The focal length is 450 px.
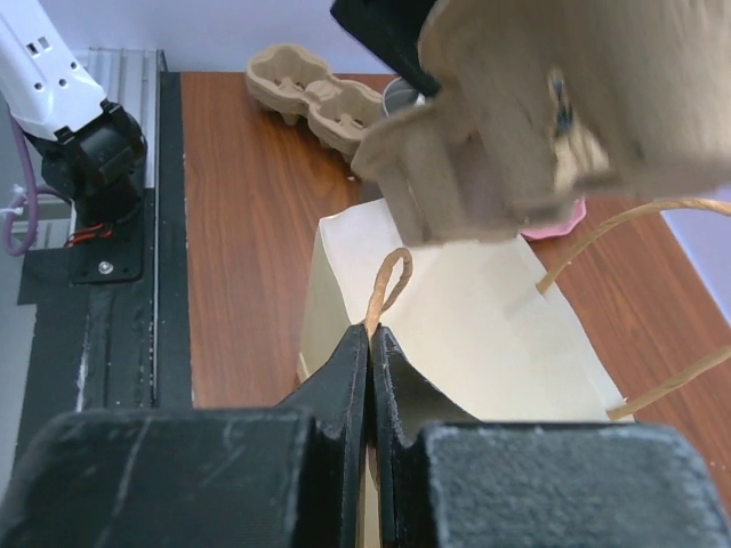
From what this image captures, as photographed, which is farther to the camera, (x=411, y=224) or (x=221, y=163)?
(x=221, y=163)

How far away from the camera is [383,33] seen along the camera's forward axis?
15.2 centimetres

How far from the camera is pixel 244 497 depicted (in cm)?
3.0

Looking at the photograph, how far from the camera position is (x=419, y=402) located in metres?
0.084

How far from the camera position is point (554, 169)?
10.4 cm

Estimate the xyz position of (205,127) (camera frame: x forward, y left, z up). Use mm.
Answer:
(619, 235, 213)

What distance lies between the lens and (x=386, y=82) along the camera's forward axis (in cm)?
74.1

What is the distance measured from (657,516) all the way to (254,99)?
0.721 m

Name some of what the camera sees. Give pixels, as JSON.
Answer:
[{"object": "grey cup", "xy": [400, 99]}]

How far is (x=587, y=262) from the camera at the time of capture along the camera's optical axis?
628 millimetres

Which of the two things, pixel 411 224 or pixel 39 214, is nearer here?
pixel 411 224

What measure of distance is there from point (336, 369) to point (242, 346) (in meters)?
0.401

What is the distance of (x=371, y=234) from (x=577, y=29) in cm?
16.8

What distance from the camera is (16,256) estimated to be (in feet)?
1.554

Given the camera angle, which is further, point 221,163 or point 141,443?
point 221,163

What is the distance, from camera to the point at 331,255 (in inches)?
9.13

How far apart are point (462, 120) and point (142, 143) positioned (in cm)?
40.9

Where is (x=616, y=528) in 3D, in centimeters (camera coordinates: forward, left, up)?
(2.9, -1.6, -1.6)
